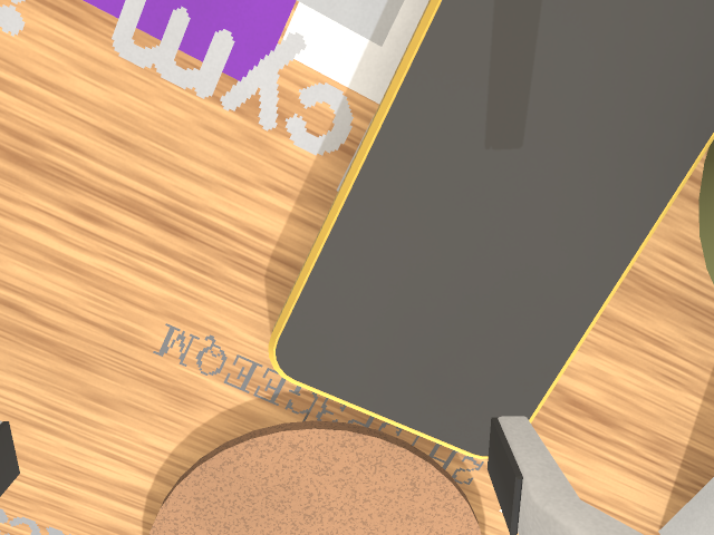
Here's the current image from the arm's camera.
- As the gripper's camera sees it, which way, up or down, to aim at the phone at (498, 207)?
- Up.
- I need to know whether pixel (671, 11) is less than 30 cm from the hand's fingertips.
- Yes.
- Which direction along each gripper axis, and how far, to get the fingertips on pixel (454, 98), in cm?
- Right: 4.4 cm / up: 7.1 cm / forward: 2.6 cm.
